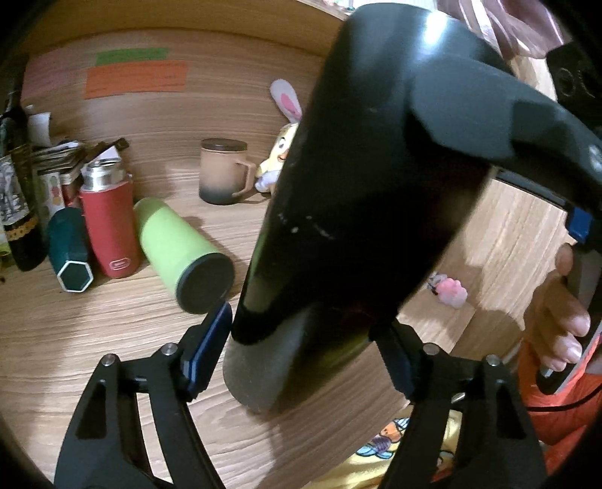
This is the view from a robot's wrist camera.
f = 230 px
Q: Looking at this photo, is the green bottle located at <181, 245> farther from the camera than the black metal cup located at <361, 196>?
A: Yep.
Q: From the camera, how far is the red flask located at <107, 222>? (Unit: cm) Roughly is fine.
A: 17 centimeters.
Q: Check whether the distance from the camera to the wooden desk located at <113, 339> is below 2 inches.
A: Nope.
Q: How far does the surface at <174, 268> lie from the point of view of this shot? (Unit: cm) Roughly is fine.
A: 17 centimeters.
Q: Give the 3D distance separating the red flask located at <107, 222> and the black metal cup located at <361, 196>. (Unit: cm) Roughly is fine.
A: 24 centimeters.
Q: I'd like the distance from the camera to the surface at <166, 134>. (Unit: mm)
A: 357 millimeters.
